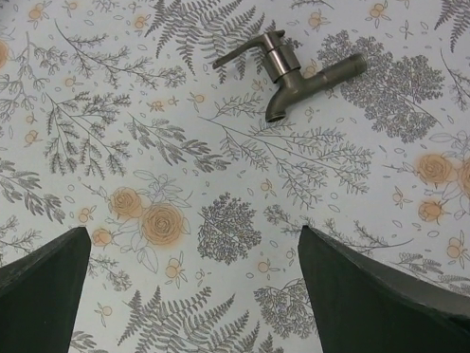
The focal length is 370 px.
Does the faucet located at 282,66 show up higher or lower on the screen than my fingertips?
higher

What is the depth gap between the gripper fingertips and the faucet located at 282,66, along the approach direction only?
0.221 meters

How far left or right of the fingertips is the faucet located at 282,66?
0.082 meters to the right

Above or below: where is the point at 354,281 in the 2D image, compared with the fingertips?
below

